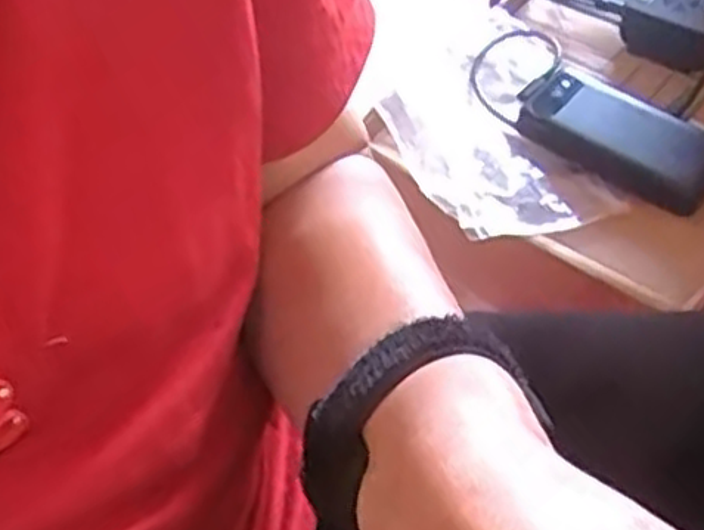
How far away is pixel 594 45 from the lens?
2.673 feet

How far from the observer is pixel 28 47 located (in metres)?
0.211

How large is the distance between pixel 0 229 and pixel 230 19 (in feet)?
0.282

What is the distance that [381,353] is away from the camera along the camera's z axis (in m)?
0.239

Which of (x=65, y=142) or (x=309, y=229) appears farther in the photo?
(x=309, y=229)

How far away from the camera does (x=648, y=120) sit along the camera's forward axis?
2.382 ft

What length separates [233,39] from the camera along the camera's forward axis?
264mm

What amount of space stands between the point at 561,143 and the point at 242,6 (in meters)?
0.503

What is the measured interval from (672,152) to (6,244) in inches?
23.23

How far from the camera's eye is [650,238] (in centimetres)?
68.9

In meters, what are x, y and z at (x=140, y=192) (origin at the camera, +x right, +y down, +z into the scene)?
(-0.055, -0.019, 0.248)

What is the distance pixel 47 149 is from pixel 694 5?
2.157ft

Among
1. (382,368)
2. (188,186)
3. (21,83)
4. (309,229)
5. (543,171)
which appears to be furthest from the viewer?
(543,171)

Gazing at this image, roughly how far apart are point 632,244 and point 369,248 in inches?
17.31

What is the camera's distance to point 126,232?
0.249m

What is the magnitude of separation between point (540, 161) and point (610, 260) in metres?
0.101

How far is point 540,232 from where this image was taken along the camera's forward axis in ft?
2.251

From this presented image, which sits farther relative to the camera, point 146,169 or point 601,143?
point 601,143

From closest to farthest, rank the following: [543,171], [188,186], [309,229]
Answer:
[188,186], [309,229], [543,171]

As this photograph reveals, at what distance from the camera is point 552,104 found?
2.409 feet

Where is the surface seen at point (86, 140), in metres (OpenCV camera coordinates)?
(-0.064, -0.030, 0.229)

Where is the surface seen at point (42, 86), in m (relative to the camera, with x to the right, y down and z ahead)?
(-0.070, -0.040, 0.216)

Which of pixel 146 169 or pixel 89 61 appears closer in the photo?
pixel 89 61
